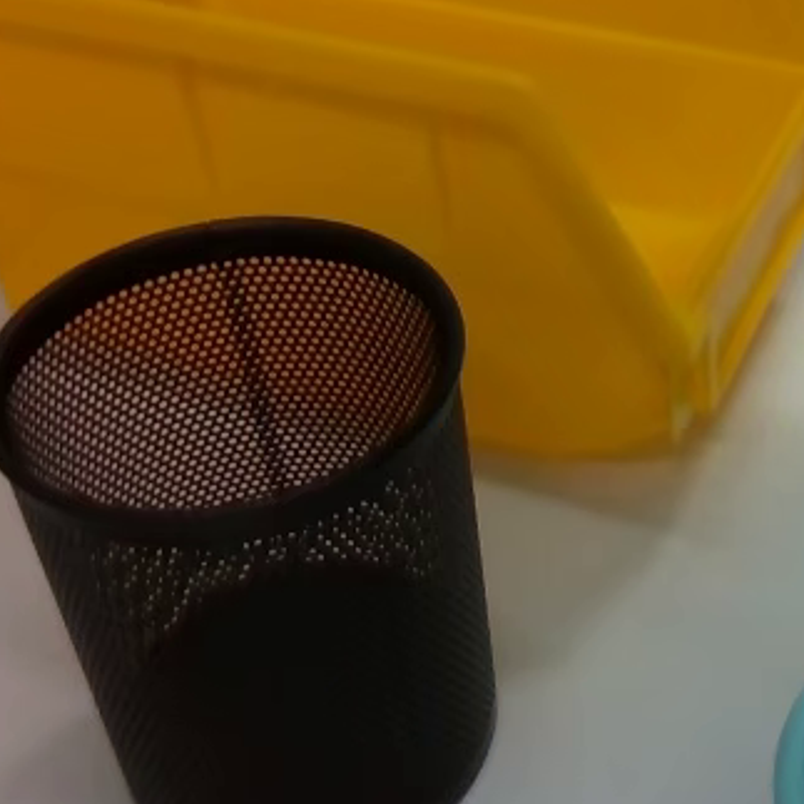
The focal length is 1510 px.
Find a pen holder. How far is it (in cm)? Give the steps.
Location: (245, 588)
Edges: (69, 630), (470, 460)
Size in pixels = √((470 - 69)² + (630 - 460)²) = 436 px
Real size ≈ 7.6 cm
Distance = focal length · real size / size in pixels = 1510 · 7.6 / 436 = 26.3 cm
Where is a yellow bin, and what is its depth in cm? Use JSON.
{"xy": [394, 65], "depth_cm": 31.1}
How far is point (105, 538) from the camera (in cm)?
24.1
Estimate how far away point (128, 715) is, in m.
0.279
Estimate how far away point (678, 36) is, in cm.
43.3
